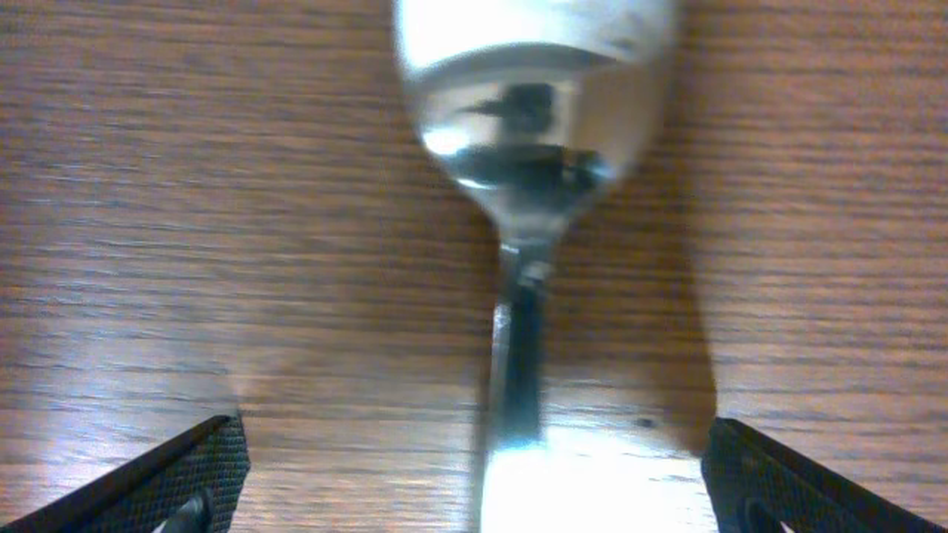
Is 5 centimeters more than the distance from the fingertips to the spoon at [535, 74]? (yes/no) no
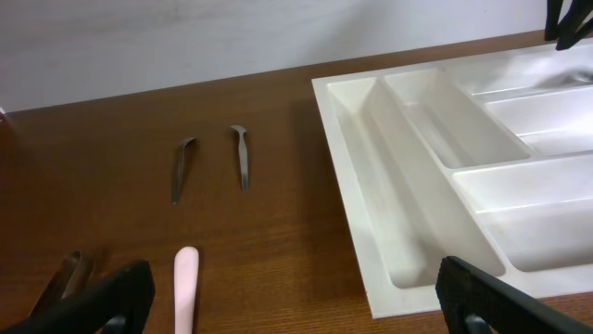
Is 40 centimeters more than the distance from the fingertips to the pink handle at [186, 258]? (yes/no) yes
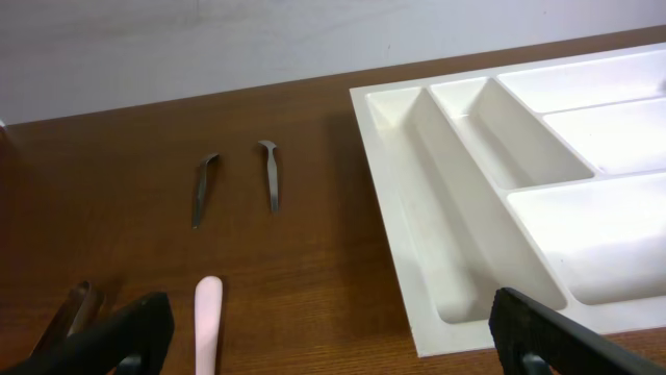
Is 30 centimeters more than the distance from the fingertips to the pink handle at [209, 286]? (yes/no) yes
